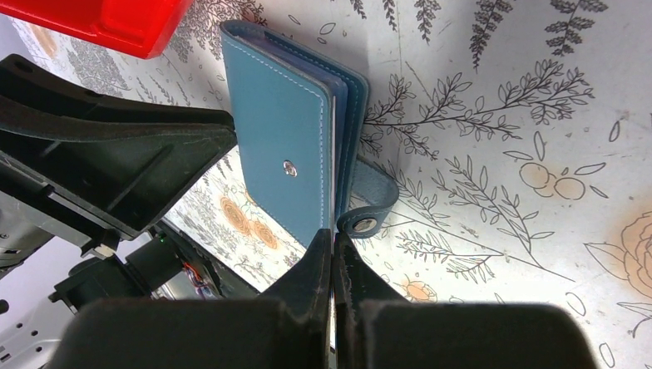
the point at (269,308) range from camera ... 3 cm.
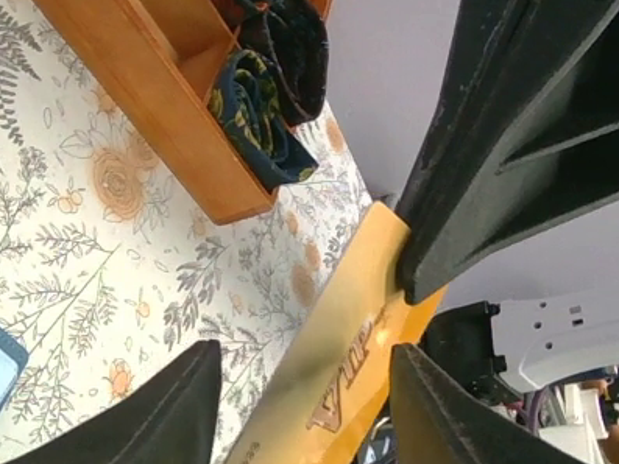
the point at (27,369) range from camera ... 32 cm.
